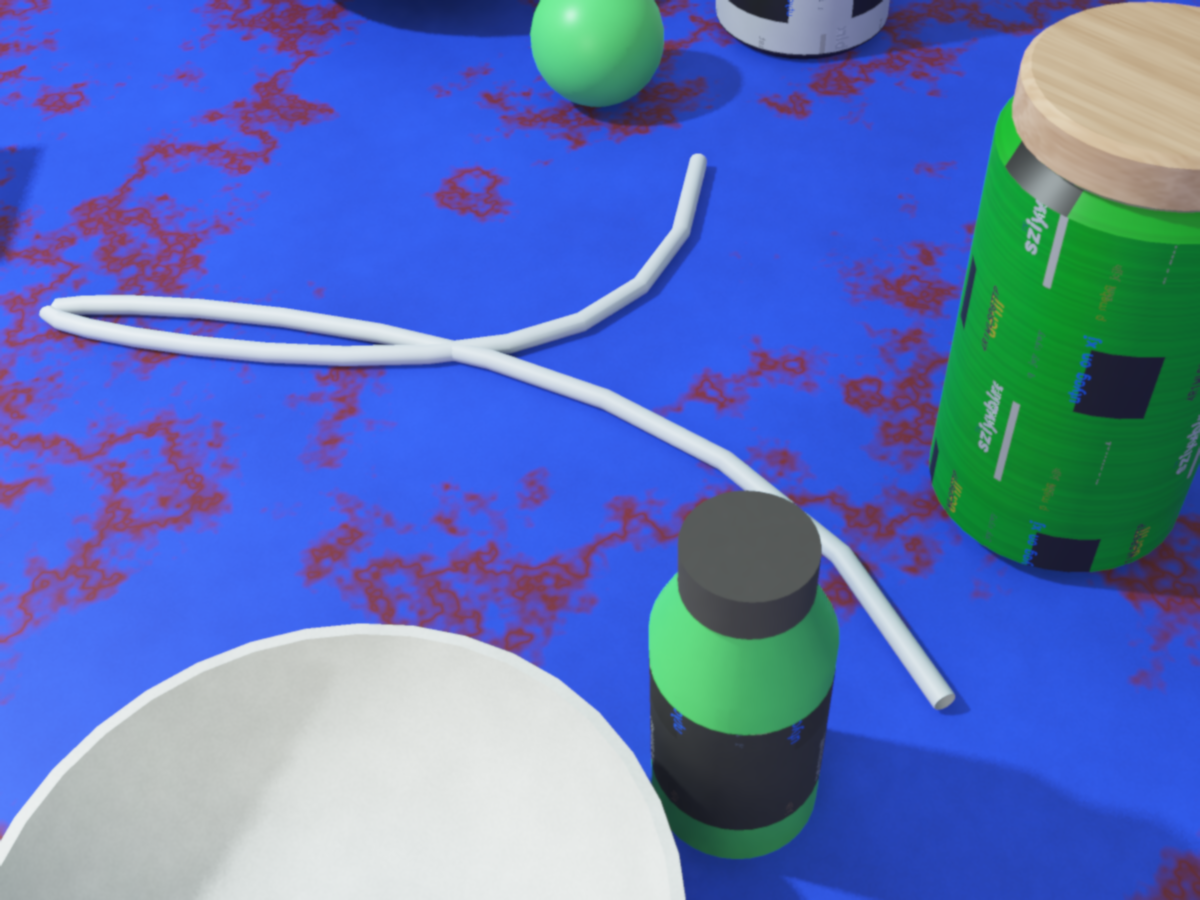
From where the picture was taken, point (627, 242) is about 0.519m away.
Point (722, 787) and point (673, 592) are 0.052m apart.
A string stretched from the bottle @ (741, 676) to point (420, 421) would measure 0.192m.
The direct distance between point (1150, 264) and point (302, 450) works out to 0.260m.
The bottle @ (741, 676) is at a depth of 0.299m.
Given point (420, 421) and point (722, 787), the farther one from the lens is point (420, 421).
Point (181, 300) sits 0.495m from the camera.
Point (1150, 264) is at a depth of 0.320m.
